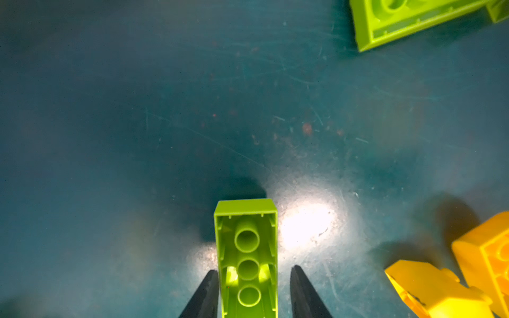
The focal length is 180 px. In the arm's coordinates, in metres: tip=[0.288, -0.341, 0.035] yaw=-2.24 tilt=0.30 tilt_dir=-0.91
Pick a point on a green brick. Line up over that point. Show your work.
Green brick: at (246, 217)
Where the gripper would land: (252, 267)
Gap right in the picture: about -0.003 m
Gap up in the picture: about 0.023 m
Picture right, in the arm's axes = (cos(yaw), sin(yaw)) = (cos(-2.24), sin(-2.24)) = (-0.620, -0.784)
Picture up, in the arm's axes = (-sin(yaw), cos(yaw)) = (0.784, -0.620)
Move = gap right * picture right + gap up * picture up = -0.003 * (-0.620, -0.784) + 0.023 * (0.784, -0.620) = (0.020, -0.012) m
New position = tip + move = (0.288, -0.341) + (0.020, -0.012) = (0.308, -0.353) m
Length of the move = sqrt(0.020^2 + (-0.012)^2) = 0.023 m
Lined up before moving (within 0.02 m)? 0.023 >= 0.02, so no
